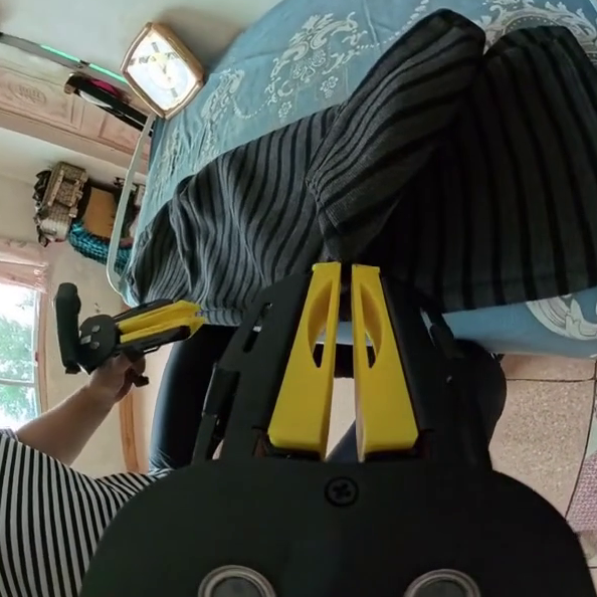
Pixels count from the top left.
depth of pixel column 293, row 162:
311 mm
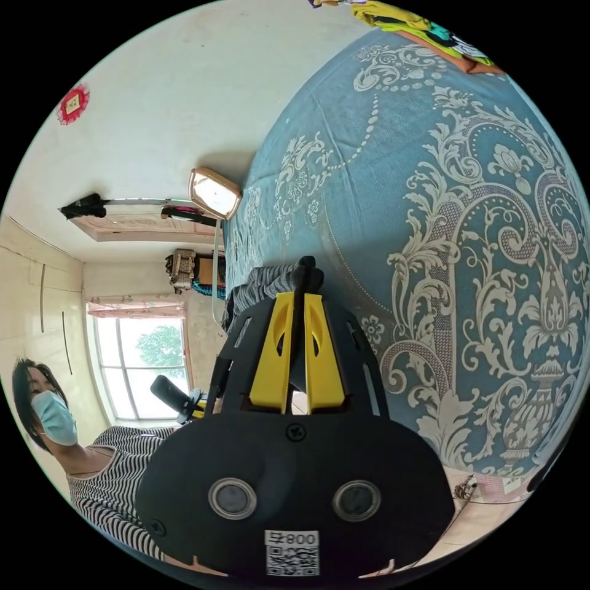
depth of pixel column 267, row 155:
464 mm
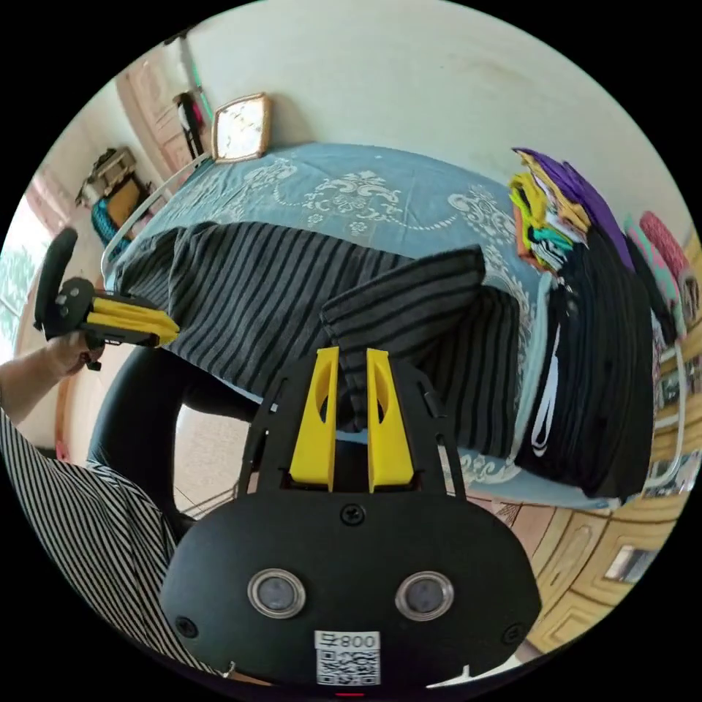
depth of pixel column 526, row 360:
257 mm
